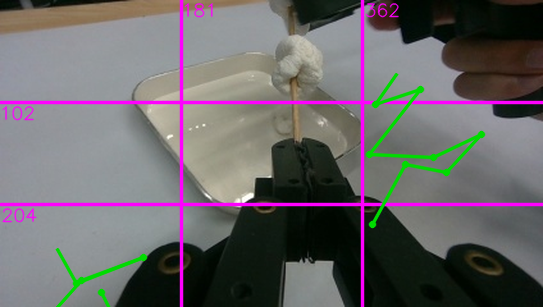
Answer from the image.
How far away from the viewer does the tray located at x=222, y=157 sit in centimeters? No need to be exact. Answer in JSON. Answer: {"answer_cm": 21}
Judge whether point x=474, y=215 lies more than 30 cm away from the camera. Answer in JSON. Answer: {"answer": false}
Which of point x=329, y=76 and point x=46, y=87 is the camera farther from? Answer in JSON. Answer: {"answer": "point x=329, y=76"}
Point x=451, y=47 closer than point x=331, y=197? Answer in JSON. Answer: {"answer": false}
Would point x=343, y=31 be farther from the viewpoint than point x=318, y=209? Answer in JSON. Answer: {"answer": true}
